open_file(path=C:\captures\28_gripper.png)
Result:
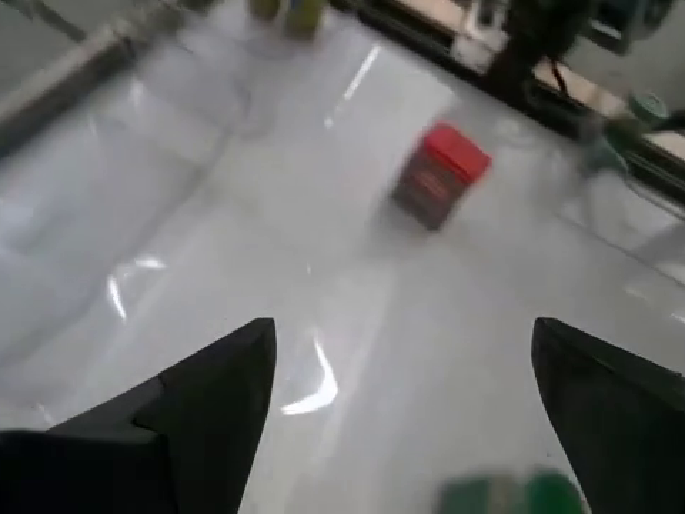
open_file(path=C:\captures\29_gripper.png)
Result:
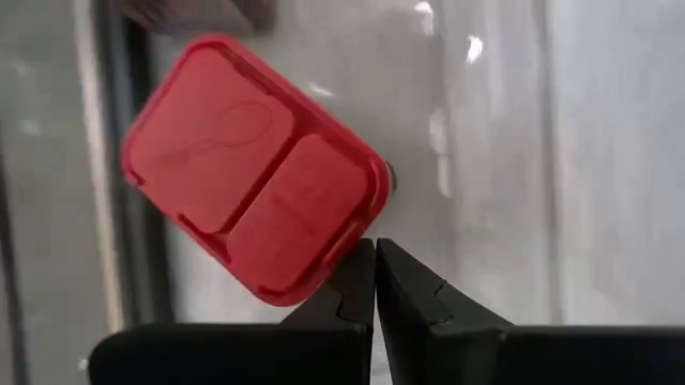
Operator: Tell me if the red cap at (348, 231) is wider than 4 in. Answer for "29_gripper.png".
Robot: no
